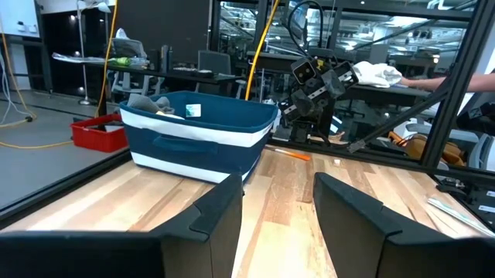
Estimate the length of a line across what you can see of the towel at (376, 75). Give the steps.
Real size ≈ 7.7 cm
Endpoints: (375, 87), (378, 64)
Size in the image = √((378 − 375)² + (87 − 64)²) = 23 px
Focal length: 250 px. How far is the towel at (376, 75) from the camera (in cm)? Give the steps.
Distance from the camera = focal length × real size / size in the image = 250 × 7.7 / 23 = 83.7 cm
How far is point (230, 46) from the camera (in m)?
2.824
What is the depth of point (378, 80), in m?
0.796
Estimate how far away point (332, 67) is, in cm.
55.8
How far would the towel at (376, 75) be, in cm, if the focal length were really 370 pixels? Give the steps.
Distance from the camera = focal length × real size / size in the image = 370 × 7.7 / 23 = 123.9 cm
